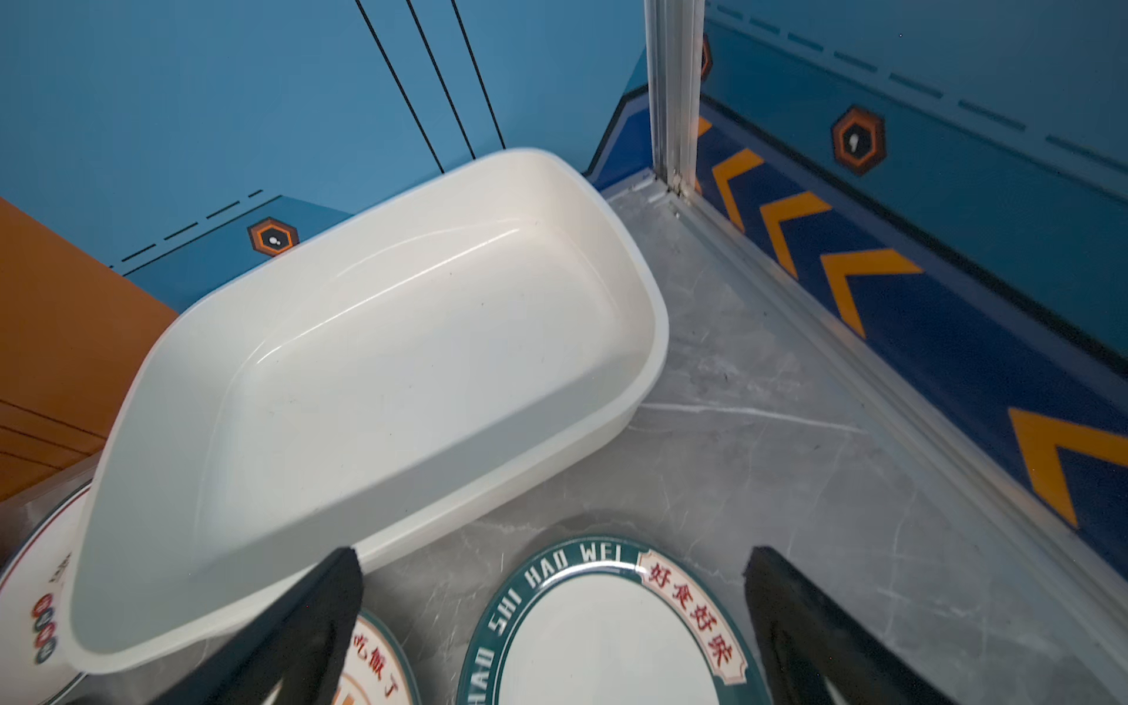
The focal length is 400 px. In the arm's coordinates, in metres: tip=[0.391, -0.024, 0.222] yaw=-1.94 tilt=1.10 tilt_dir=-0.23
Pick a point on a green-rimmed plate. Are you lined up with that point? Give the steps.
Green-rimmed plate: pixel (597, 641)
Going straight down, the gripper lands at: (630, 613)
Gap right in the picture ≈ -0.023 m
Gap up in the picture ≈ -0.013 m
Picture right, in the arm's axes = (cos(yaw), sin(yaw)) = (cos(-1.94), sin(-1.94)) = (-0.361, -0.933)
Picture up, in the arm's axes = (-sin(yaw), cos(yaw)) = (0.933, -0.361)
Move = gap right × picture right + gap up × picture up = -0.023 × (-0.361, -0.933) + (-0.013) × (0.933, -0.361) = (-0.004, 0.026) m
Goal = tip + move = (0.391, -0.024) + (-0.004, 0.026) = (0.387, 0.002) m
Distance to move = √((-0.004)² + 0.026²) = 0.026 m
Lined up (within 0.02 m)? 0.026 ≥ 0.02, so no
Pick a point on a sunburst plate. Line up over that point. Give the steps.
Sunburst plate: pixel (371, 665)
Going straight down, the gripper lands at: (630, 613)
Gap right in the picture ≈ -0.180 m
Gap up in the picture ≈ -0.025 m
Picture right, in the arm's axes = (cos(yaw), sin(yaw)) = (cos(-1.94), sin(-1.94)) = (-0.361, -0.933)
Picture up, in the arm's axes = (-sin(yaw), cos(yaw)) = (0.933, -0.361)
Move = gap right × picture right + gap up × picture up = -0.180 × (-0.361, -0.933) + (-0.025) × (0.933, -0.361) = (0.042, 0.177) m
Goal = tip + move = (0.391, -0.024) + (0.042, 0.177) = (0.433, 0.153) m
Distance to move = √(0.042² + 0.177²) = 0.182 m
Lined up to begin with (within 0.02 m)? 0.182 ≥ 0.02, so no
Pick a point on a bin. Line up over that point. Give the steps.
Bin: pixel (377, 365)
Going straight down, the gripper lands at: (630, 613)
Gap right in the picture ≈ -0.240 m
Gap up in the picture ≈ 0.212 m
Picture right, in the arm's axes = (cos(yaw), sin(yaw)) = (cos(-1.94), sin(-1.94)) = (-0.361, -0.933)
Picture up, in the arm's axes = (-sin(yaw), cos(yaw)) = (0.933, -0.361)
Move = gap right × picture right + gap up × picture up = -0.240 × (-0.361, -0.933) + 0.212 × (0.933, -0.361) = (0.284, 0.147) m
Goal = tip + move = (0.391, -0.024) + (0.284, 0.147) = (0.675, 0.123) m
Distance to move = √(0.284² + 0.147²) = 0.320 m
Lined up to begin with (within 0.02 m)? 0.320 ≥ 0.02, so no
